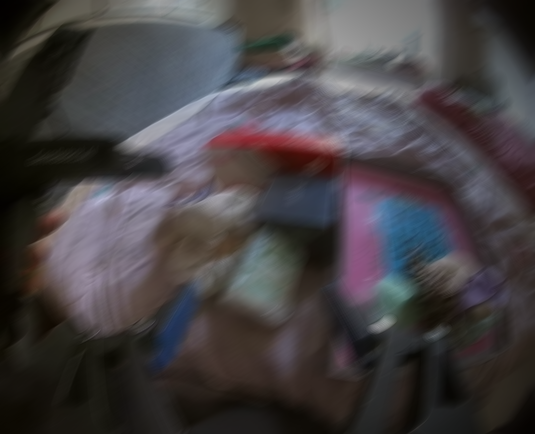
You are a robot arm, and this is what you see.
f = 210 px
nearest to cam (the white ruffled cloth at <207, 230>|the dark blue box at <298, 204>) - the white ruffled cloth
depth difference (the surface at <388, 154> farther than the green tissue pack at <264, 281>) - 15.9 centimetres
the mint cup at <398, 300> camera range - 12.2 centimetres
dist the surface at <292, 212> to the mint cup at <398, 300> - 11.7 centimetres
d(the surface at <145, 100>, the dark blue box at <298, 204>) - 78.9 centimetres
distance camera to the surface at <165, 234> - 23.8 centimetres
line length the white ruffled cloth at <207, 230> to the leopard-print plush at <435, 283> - 17.5 centimetres
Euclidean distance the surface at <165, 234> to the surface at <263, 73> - 178.5 centimetres
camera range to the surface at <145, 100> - 58.8 centimetres
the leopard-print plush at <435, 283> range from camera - 10.1 centimetres
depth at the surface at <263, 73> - 140.4 centimetres
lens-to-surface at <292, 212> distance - 18.2 centimetres
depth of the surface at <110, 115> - 45.8 centimetres
